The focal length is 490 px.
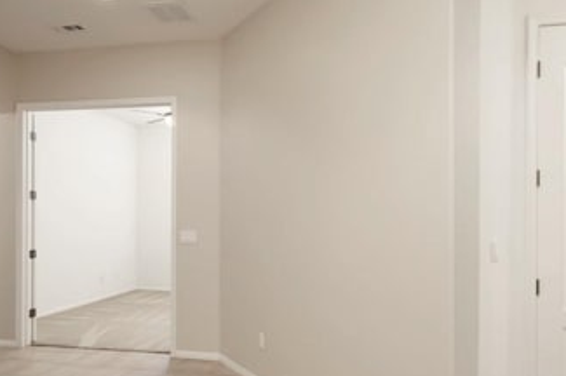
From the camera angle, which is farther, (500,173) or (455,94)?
(500,173)

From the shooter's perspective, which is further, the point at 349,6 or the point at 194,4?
the point at 194,4

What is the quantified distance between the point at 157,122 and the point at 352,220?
22.5 ft

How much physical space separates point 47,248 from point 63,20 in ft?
11.5

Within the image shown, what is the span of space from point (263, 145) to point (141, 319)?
3.70m

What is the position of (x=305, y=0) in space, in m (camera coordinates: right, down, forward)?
(0.16, -1.26, 3.45)

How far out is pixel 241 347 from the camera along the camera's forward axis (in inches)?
163

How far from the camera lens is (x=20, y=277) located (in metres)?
5.00

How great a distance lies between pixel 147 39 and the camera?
4.82 meters

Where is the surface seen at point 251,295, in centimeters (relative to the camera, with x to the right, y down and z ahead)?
(-25, 90, 401)

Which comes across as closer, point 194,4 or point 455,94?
point 455,94

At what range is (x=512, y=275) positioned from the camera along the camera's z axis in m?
2.74

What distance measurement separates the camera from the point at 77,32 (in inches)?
183

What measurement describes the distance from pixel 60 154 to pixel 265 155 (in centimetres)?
441

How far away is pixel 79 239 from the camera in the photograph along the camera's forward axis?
7.47 metres

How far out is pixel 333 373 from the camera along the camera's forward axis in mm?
2920

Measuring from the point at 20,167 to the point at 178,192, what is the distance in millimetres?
1710

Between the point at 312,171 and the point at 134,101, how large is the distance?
247 cm

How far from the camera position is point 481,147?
2644mm

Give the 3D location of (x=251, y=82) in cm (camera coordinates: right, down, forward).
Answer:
(-25, -86, 415)

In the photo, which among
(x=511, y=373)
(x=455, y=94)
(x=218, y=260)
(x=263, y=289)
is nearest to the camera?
(x=455, y=94)

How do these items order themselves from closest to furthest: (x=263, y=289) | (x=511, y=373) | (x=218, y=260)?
(x=511, y=373)
(x=263, y=289)
(x=218, y=260)

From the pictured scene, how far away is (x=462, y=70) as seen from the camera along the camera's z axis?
88.8 inches
